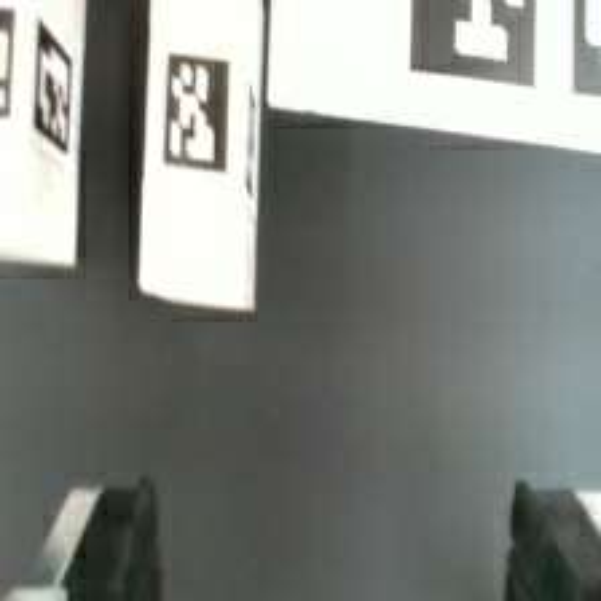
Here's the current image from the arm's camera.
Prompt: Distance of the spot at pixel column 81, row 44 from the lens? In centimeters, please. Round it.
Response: 16 centimeters

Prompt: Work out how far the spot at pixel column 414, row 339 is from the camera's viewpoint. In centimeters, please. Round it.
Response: 16 centimeters

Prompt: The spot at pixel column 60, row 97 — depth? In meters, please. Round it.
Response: 0.15 meters

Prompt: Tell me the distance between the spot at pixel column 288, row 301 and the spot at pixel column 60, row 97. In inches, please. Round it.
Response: 4 inches

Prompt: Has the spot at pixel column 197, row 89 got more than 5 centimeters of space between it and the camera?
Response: Yes

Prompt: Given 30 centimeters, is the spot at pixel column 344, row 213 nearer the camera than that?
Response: Yes

